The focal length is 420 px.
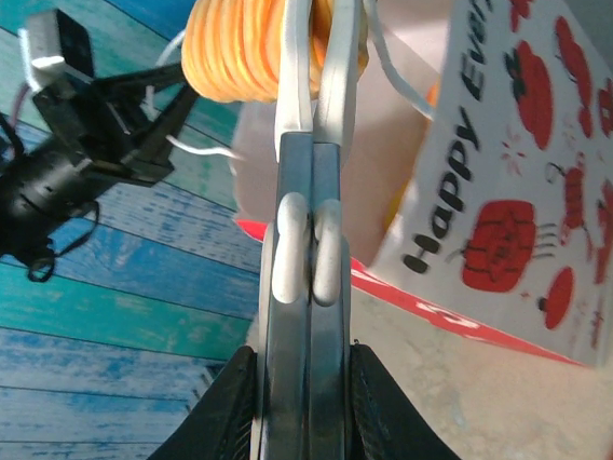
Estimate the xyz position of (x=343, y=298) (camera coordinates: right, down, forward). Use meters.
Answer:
(0.008, 0.014, 0.090)

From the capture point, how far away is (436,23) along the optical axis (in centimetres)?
30.3

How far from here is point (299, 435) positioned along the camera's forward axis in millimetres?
80

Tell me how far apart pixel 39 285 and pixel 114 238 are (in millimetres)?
104

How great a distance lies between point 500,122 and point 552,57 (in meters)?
0.09

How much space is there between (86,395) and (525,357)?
0.57 metres

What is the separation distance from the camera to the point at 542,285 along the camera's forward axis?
22.9cm

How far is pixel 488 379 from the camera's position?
367mm

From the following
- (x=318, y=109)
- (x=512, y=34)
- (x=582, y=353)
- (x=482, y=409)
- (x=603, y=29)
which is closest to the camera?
(x=318, y=109)

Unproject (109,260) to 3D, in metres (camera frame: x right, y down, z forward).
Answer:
(-0.261, 0.041, 0.553)

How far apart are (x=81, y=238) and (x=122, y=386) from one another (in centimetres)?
25.4

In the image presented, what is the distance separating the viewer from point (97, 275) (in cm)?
55.0

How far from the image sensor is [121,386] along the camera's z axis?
62.2cm

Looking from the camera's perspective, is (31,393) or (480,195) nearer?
(480,195)

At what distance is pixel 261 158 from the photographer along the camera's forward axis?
0.27 metres

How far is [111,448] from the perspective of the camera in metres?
0.65

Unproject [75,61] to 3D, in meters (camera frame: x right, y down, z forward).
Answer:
(-0.160, -0.117, 0.285)

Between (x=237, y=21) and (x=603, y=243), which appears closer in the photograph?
(x=237, y=21)

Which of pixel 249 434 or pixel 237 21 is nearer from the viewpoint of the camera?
pixel 249 434

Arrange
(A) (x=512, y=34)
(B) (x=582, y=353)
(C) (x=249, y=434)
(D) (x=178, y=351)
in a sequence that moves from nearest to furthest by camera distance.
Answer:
1. (C) (x=249, y=434)
2. (A) (x=512, y=34)
3. (B) (x=582, y=353)
4. (D) (x=178, y=351)

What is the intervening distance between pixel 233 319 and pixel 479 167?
1.912 ft

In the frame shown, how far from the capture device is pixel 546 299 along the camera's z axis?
23.7cm

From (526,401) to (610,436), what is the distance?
0.186ft
